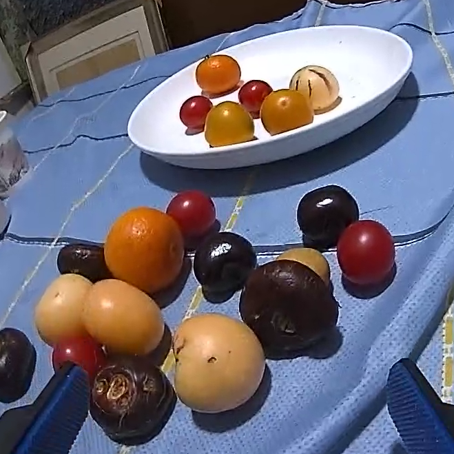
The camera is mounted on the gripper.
required jaw opening for the red round fruit seen at (365, 246)	27mm.
farther from viewpoint the white plate seen at (368, 59) vs the red tomato seen at (82, 348)	The white plate.
the red tomato seen at (82, 348) distance from the white plate seen at (368, 59)	342mm.
